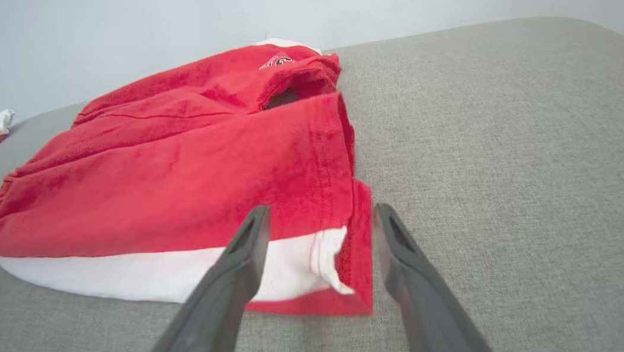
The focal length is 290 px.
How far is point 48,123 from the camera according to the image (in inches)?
17.87

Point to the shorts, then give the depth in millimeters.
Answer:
(189, 166), 204 millimeters

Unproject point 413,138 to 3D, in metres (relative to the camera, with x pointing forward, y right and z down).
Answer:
(0.214, 0.076, -0.028)

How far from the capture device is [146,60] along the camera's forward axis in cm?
68.0

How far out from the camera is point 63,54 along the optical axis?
69.3cm

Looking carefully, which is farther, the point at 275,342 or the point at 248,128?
the point at 248,128

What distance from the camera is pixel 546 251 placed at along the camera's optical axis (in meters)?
0.134

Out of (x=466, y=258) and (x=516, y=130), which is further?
(x=516, y=130)

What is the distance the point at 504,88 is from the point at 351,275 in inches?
8.27

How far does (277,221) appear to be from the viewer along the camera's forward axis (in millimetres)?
167

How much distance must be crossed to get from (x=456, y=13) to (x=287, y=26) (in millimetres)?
323

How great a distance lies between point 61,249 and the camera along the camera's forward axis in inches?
7.95

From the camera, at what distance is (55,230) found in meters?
0.206

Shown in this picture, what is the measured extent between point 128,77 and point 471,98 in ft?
2.425

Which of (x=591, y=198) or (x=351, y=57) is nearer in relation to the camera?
(x=591, y=198)

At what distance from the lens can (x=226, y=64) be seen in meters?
0.342

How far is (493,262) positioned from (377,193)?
7.6cm

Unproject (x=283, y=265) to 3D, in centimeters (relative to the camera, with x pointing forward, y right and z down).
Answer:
(15.4, -1.6, 4.8)
